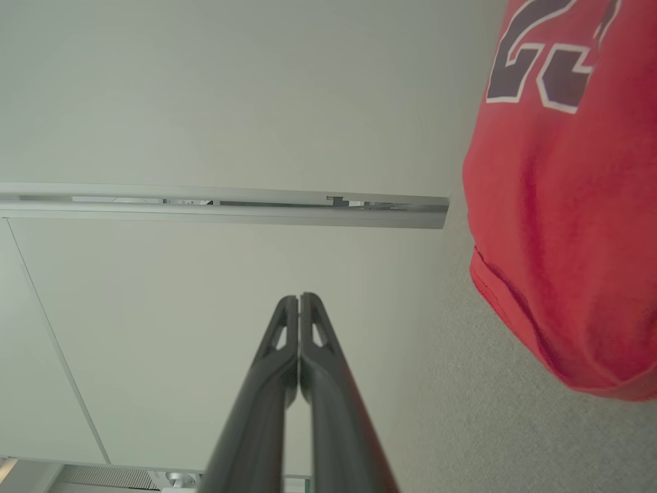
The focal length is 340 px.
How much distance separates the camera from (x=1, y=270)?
31.49 inches

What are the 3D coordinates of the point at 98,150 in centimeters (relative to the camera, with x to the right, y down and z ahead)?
(-49.1, -20.6, 68.4)

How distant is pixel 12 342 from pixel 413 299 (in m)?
1.191

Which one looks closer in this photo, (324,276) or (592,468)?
(592,468)

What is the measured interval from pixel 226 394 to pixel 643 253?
1064 mm

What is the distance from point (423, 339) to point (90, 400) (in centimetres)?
113.3

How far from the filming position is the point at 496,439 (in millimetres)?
280

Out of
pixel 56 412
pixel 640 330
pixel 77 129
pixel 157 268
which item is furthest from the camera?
pixel 56 412

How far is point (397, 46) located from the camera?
61.9cm

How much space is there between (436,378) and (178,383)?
861 mm

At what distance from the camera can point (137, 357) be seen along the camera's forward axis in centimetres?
93.4

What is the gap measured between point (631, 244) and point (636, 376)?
2.03 inches

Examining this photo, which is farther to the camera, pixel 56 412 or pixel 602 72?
pixel 56 412

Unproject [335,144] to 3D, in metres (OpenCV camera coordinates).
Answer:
(0.010, -0.203, 0.691)

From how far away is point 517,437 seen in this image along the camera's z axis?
0.254 m

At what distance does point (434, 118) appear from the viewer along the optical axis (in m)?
0.673

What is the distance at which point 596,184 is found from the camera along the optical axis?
149 mm

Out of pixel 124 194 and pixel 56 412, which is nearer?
pixel 124 194

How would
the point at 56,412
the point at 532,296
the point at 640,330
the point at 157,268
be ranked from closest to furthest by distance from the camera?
the point at 640,330 → the point at 532,296 → the point at 157,268 → the point at 56,412

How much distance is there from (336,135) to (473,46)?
0.272 meters

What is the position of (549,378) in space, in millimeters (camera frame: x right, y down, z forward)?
(146, 88, 229)

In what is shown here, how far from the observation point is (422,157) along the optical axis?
70.5cm

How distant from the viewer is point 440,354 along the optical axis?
408 mm
